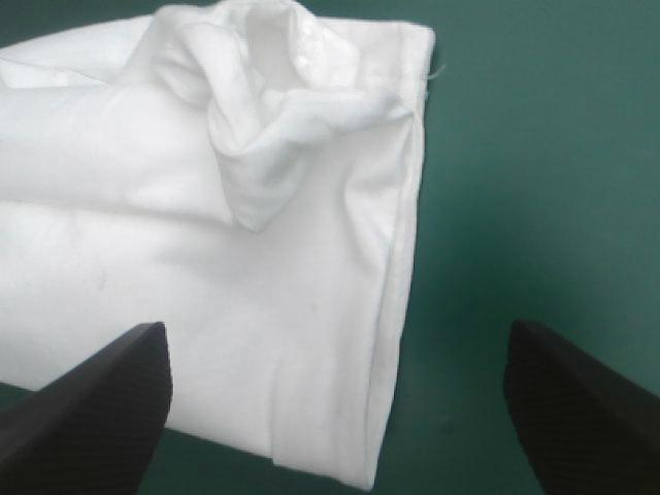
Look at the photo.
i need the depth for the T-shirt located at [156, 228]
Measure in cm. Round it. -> 21 centimetres
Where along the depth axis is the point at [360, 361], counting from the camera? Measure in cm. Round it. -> 19 centimetres
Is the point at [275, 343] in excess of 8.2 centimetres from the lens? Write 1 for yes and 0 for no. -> 1
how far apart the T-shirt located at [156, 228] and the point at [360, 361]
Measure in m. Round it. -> 0.10 metres
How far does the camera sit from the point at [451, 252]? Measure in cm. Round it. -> 18 centimetres
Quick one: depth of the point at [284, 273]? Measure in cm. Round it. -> 20 centimetres
